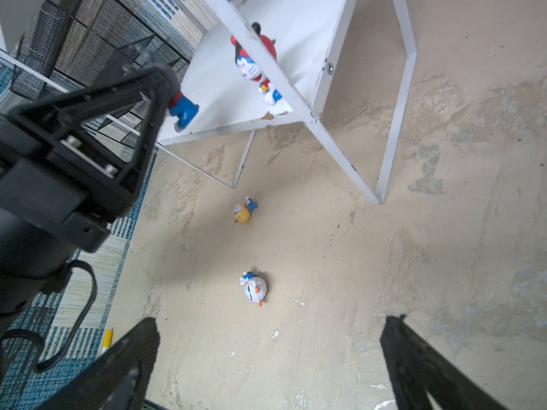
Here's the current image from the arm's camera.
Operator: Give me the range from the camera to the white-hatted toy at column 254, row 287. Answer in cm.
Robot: 30.8 cm
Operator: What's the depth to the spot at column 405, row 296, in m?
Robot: 0.224 m
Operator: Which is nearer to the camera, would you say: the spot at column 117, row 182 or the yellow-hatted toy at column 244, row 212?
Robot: The spot at column 117, row 182
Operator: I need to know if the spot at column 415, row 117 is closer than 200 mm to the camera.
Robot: No
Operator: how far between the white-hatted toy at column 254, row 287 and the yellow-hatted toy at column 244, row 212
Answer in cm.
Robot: 12.2 cm
